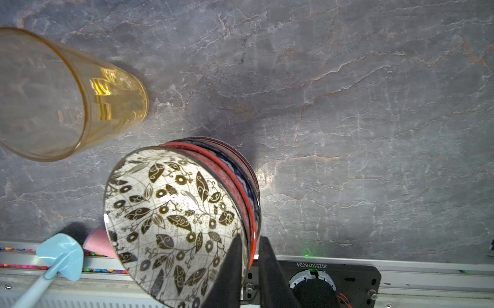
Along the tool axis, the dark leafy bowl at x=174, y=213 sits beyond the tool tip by 59mm.
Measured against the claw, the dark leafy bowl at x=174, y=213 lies left.
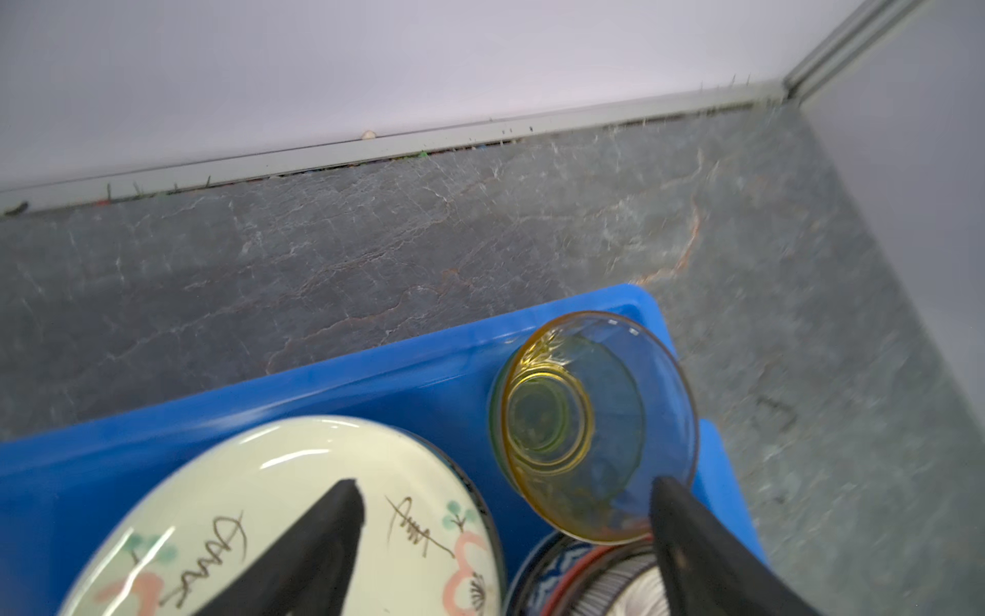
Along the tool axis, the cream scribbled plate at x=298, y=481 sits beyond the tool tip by 70mm.
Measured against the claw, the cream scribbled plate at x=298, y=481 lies left.
